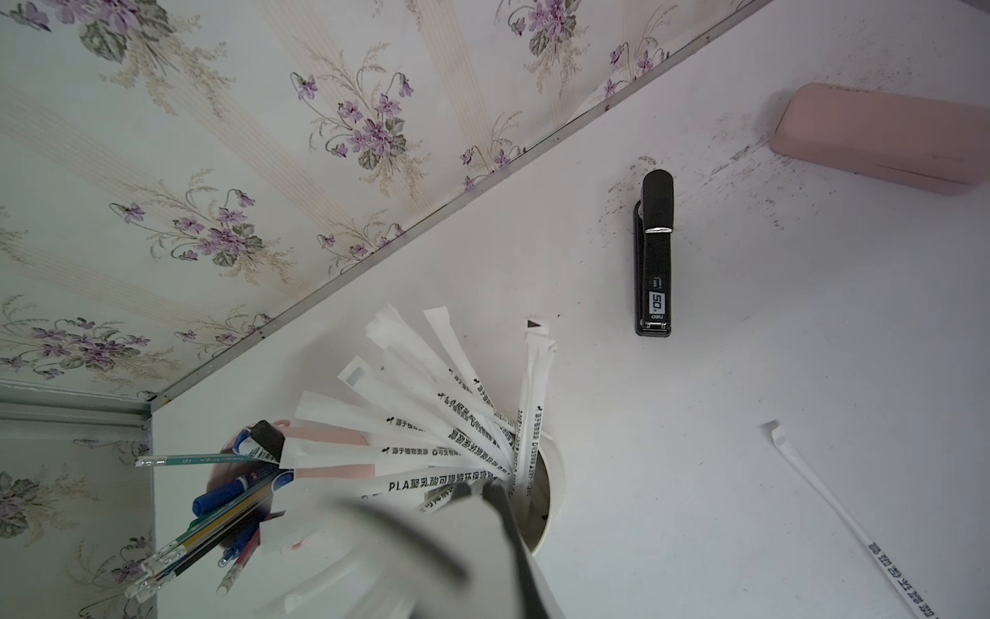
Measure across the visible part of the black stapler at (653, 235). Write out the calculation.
Physical span ~ 15.3 cm
Edges: (653, 170), (653, 336)
Span in the image = 336 - 170 = 166 px
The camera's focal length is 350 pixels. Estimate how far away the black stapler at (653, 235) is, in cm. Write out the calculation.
Depth = focal length * physical span / span in the image = 350 * 15.3 / 166 = 32.3 cm
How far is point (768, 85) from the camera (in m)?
0.41
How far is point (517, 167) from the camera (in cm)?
49.0
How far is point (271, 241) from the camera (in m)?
0.43
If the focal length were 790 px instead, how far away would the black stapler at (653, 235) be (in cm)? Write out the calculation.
Depth = focal length * physical span / span in the image = 790 * 15.3 / 166 = 72.8 cm
